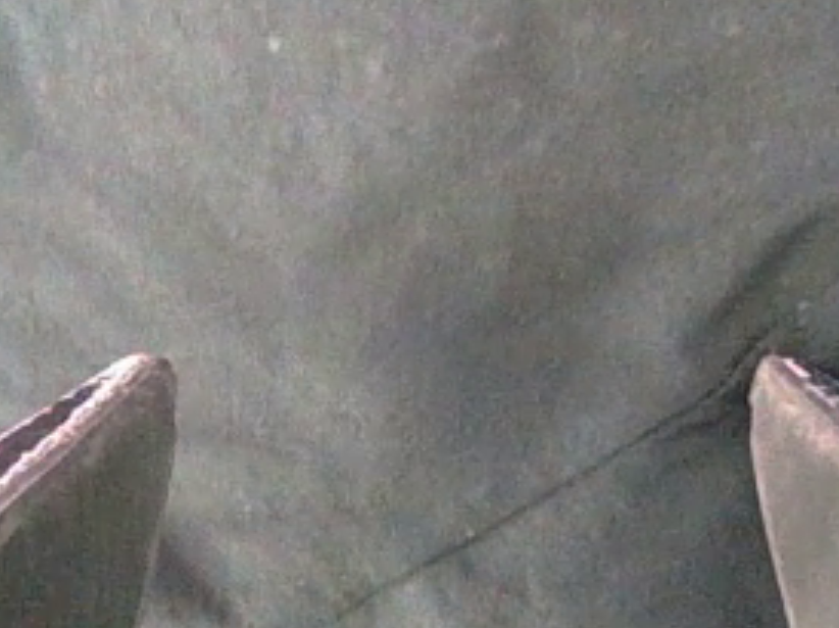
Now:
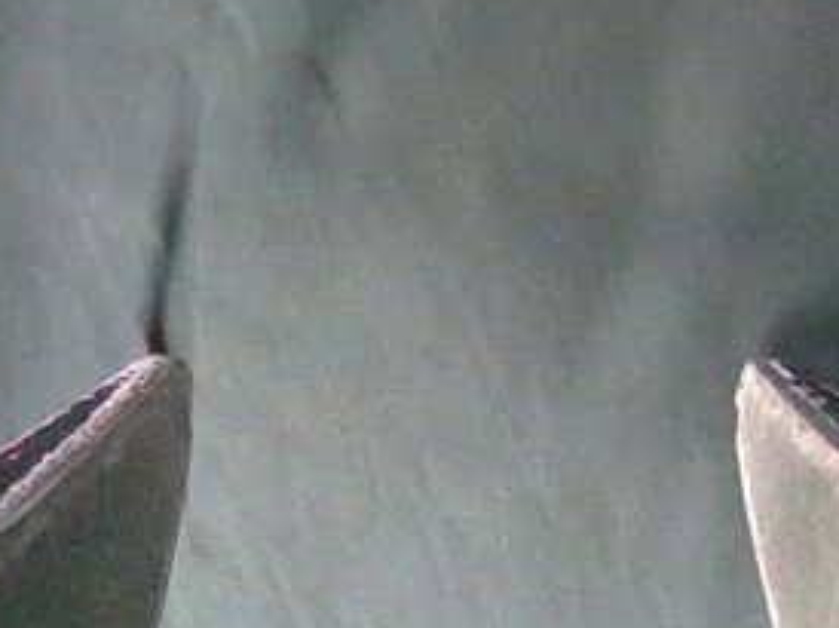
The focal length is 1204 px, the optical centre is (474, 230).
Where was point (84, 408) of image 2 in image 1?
on the gripper
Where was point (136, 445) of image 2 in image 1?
on the gripper
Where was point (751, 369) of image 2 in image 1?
on the gripper
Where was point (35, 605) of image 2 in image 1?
on the gripper
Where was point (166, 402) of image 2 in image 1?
on the gripper
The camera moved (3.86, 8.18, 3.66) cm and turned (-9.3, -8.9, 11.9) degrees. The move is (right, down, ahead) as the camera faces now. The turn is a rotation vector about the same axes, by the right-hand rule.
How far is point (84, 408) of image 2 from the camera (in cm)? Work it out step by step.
In image 1: it moves with the camera, so can't triangulate
Estimated depth ≈ 12.8 cm
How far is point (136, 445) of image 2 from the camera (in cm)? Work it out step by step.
In image 1: it moves with the camera, so can't triangulate
Estimated depth ≈ 12.6 cm
